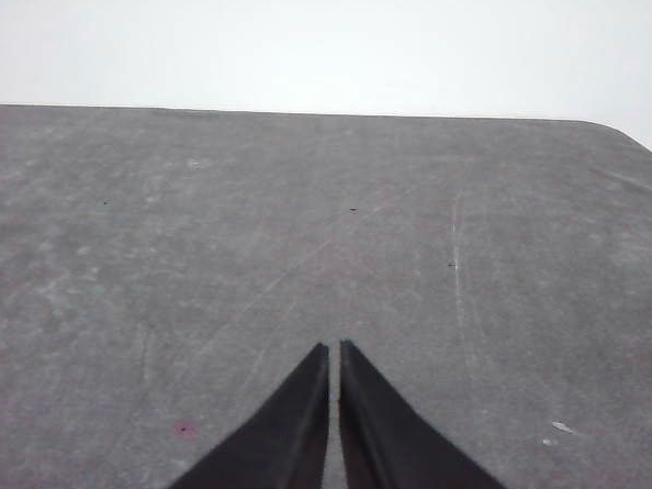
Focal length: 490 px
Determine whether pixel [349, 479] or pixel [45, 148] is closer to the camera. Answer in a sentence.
Of pixel [349, 479] and pixel [45, 148], the camera is closer to pixel [349, 479].
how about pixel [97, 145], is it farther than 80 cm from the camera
no
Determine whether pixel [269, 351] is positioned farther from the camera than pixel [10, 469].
yes
